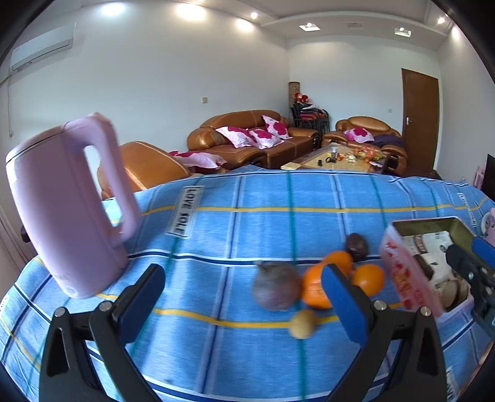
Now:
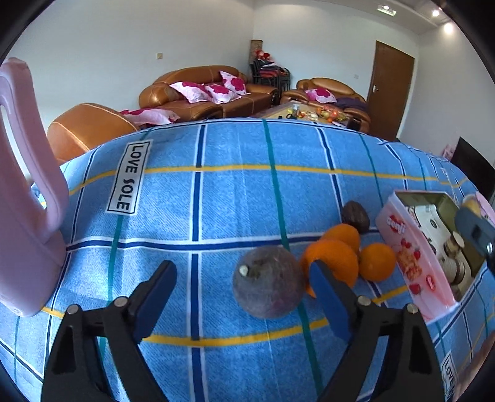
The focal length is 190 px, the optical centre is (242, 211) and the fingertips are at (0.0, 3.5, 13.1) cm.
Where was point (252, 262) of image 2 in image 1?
[263, 268]
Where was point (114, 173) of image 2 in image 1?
[172, 208]
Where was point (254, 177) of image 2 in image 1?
[276, 216]
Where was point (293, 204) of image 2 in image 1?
[304, 236]
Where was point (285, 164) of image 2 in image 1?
[301, 207]
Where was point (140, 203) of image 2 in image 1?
[192, 231]
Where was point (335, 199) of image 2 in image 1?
[340, 233]
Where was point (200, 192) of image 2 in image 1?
[235, 226]
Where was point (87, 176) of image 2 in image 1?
[150, 207]
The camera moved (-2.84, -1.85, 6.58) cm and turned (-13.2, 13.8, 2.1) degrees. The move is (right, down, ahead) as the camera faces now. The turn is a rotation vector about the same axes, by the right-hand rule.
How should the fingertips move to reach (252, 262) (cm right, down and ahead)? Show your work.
In image 1: (263, 268)
Lens distortion: small
Corrected for the turn = (263, 268) rotated by (13.2, -13.8, -2.1) degrees = (218, 223)
Parallax in y = 223 - 262 = -39 px
Pixels from centre = 223 - 211 = 12 px
Depth = (focal length × move down - pixels from centre × move ahead) / parallax = (190 × (-1.85) - 12 × 6.58) / (-39) = (-351.5 - 78.96) / (-39) = -430.46 / (-39) = 11.0 cm
Right of the camera = (x - centre x) × depth / focal length = (252 - 242) × 11.0 / 190 = 0.6 cm
Down from the camera = (y - centre y) × depth / focal length = (262 - 211) × 11.0 / 190 = 3.0 cm
Offset = (right, down, depth) - fingertips = (0.6, 3.0, 11.0) - (0.0, 3.5, 13.1) = (0.6, -0.5, -2.1) cm
Between the fingers? yes
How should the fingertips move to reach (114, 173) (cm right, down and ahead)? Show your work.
In image 1: (172, 208)
Lens distortion: too large to triangulate
Estimated depth ≈ 17.4 cm
Right of the camera ≈ -14.4 cm
Down from the camera ≈ -4.2 cm
Offset = (right, down, depth) - fingertips = (-14.4, -4.2, 17.4) - (0.0, 3.5, 13.1) = (-14.4, -7.7, 4.3) cm
Between the fingers? no
